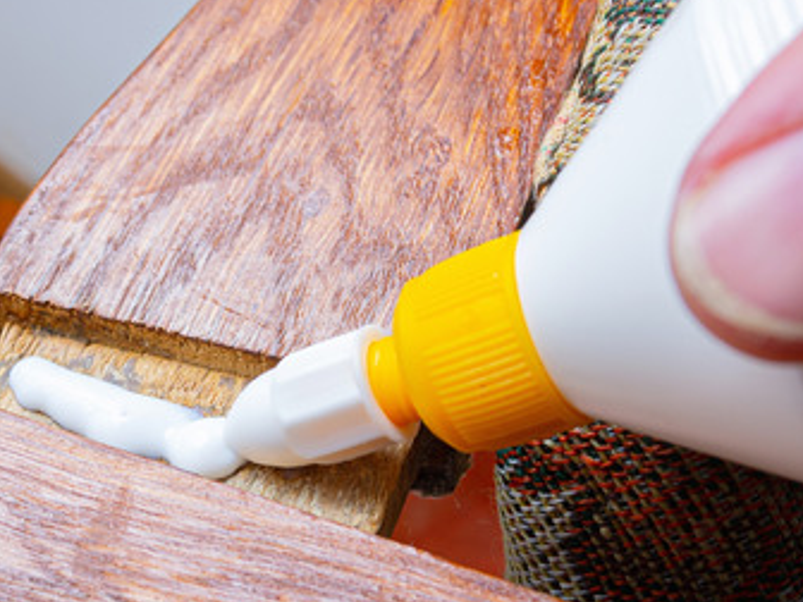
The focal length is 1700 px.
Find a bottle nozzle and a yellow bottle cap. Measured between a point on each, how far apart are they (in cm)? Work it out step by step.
Bottle nozzle: at (316, 407), depth ~ 23.9 cm
Yellow bottle cap: at (467, 357), depth ~ 22.6 cm
Offset across the image ~ 2.1 cm
Depth offset = 23.9 - 22.6 = 1.3 cm
Total distance = sqrt(offset across the image**2 + depth offset**2) = sqrt(2.1**2 + 1.3**2) = 2.5 cm
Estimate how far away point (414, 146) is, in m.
0.28
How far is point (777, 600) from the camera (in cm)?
25.2
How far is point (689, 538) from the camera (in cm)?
24.5
